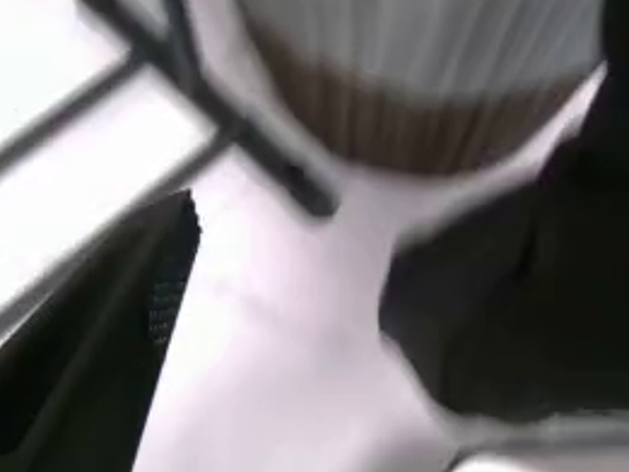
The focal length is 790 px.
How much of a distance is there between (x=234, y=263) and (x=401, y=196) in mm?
192

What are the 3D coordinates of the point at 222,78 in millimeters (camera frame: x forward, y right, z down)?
(904, -98, -177)

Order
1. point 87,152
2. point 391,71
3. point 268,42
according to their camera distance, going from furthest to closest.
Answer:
1. point 87,152
2. point 268,42
3. point 391,71

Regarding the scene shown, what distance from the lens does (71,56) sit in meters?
0.932

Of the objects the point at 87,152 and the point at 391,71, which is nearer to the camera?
the point at 391,71

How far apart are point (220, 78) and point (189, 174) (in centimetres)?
12.3

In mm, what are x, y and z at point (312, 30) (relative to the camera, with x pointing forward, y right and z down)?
(672, 0, -175)

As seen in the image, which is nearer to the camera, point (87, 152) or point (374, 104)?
point (374, 104)

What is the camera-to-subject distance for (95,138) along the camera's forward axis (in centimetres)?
88.4

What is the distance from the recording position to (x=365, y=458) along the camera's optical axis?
2.453ft

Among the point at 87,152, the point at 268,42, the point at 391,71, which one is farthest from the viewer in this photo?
the point at 87,152

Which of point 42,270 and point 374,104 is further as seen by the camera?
point 42,270

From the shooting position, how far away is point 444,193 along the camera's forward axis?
85.4cm

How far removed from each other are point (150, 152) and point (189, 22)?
162 millimetres

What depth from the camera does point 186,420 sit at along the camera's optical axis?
764mm

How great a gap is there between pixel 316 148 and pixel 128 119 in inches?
8.15

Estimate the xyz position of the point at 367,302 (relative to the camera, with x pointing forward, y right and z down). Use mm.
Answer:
(808, 57, 68)

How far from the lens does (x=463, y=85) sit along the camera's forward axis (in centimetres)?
68.1

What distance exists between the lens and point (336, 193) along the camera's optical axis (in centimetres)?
85.6

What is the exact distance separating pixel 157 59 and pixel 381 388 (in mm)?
441

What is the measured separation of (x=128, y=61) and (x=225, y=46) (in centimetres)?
10.8

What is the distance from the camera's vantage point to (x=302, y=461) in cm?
74.8

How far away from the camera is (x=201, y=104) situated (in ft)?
2.873
